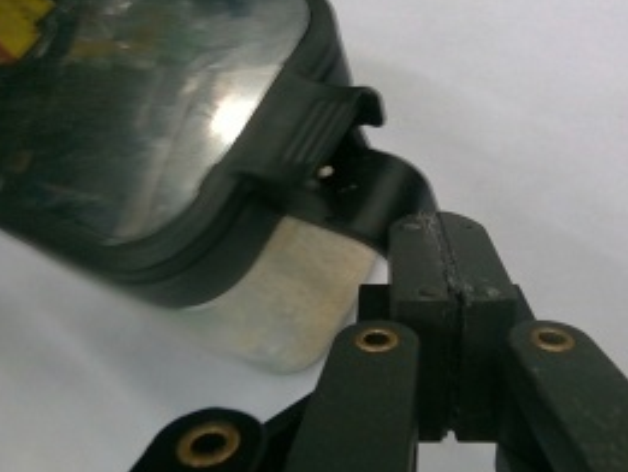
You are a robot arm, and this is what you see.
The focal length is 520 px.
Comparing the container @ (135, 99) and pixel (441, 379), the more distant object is the container @ (135, 99).
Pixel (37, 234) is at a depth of 10.7 cm.
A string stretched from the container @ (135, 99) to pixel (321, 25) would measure 4.2 cm.
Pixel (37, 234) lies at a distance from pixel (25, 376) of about 11.1 cm.
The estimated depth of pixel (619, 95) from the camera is 17.4 cm.
